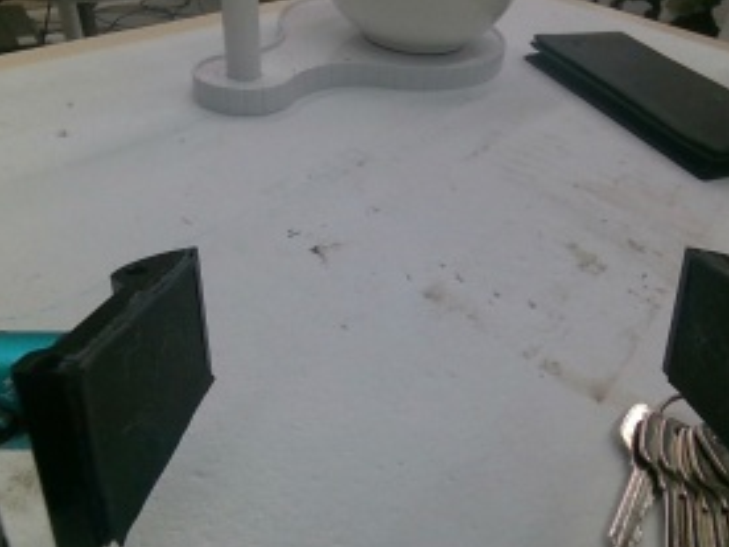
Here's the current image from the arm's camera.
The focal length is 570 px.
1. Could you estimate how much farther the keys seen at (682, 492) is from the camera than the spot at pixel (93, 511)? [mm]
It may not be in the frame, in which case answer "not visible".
88 millimetres.
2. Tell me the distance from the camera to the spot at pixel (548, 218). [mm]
275 millimetres.
